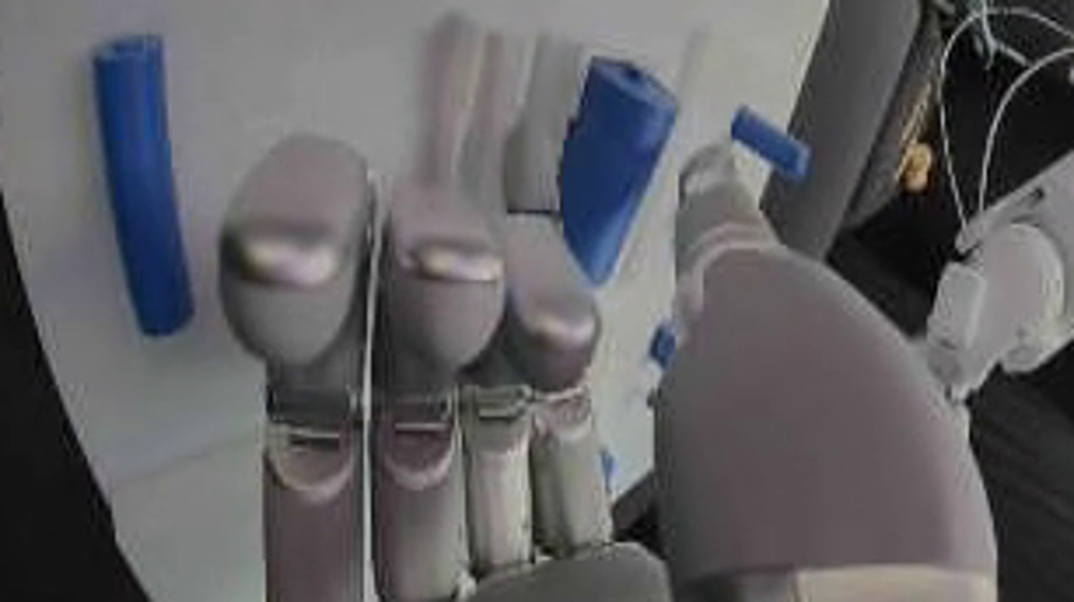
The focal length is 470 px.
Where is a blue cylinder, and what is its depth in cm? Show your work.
Position in the image: (620, 124)
Opposite edges: (562, 157), (645, 184)
Span in pixels = sqrt((645 - 562)^2 + (184 - 157)^2) = 87 px
Actual span ≈ 2.8 cm
Depth = focal length * actual span / span in pixels = 470 * 2.8 / 87 = 15.1 cm
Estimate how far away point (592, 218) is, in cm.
15.2
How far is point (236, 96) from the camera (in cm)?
8.3
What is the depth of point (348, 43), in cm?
9.8
